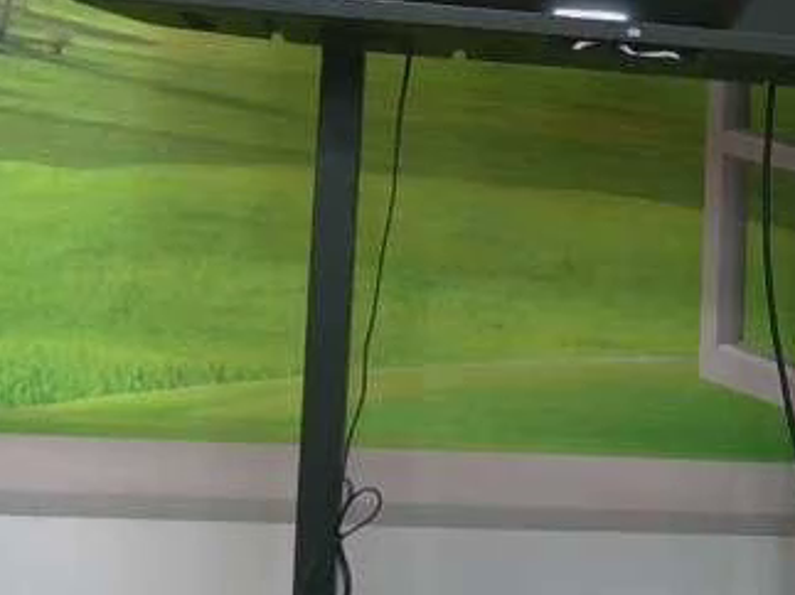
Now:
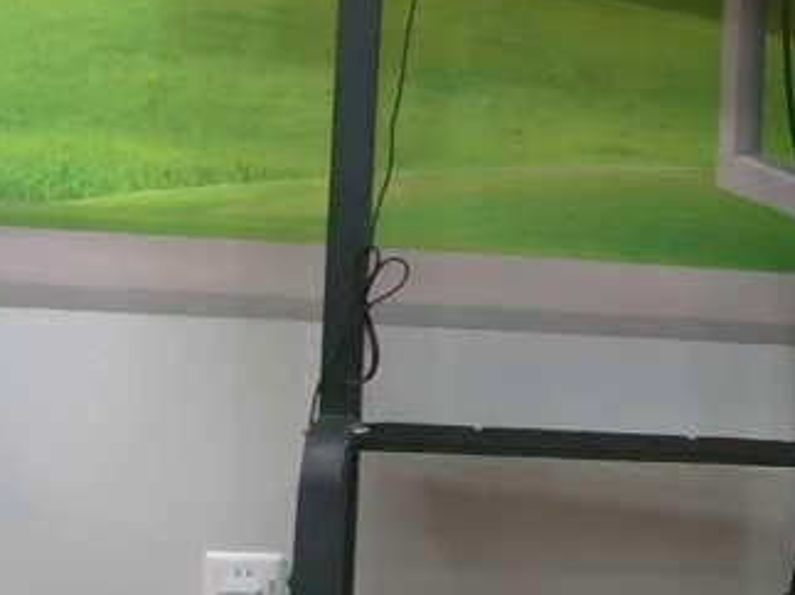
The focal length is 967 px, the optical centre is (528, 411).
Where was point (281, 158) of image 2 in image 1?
[257, 357]
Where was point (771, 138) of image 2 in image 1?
[753, 327]
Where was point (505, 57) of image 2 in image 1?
[484, 252]
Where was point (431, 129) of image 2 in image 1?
[409, 325]
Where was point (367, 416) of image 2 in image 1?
out of view
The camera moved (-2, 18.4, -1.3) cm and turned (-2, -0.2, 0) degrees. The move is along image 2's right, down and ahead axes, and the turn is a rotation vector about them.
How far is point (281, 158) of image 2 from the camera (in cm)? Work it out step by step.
Same point in image 1: (257, 357)
Lens distortion: small
Corrected for the turn = (257, 357) rotated by (2, 0.2, 0) degrees = (260, 323)
Shift in y = 323 - 158 = 165 px
Pixels from centre = 323 - 411 = -88 px
Depth = (focal length · move down - pixels from centre · move ahead) / shift = (967 · 18.4 - (-88) · (-1.3)) / 165 = (17792.8 - 114.4) / 165 = 17678.4 / 165 = 107.1 cm
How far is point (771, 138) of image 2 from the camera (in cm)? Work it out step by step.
Same point in image 1: (753, 327)
Lens distortion: small
Corrected for the turn = (753, 327) rotated by (2, 0.2, 0) degrees = (757, 293)
Shift in y = 293 - 138 = 155 px
Pixels from centre = 293 - 411 = -118 px
Depth = (focal length · move down - pixels from centre · move ahead) / shift = (967 · 18.4 - (-118) · (-1.3)) / 155 = (17792.8 - 153.4) / 155 = 17639.4 / 155 = 113.8 cm
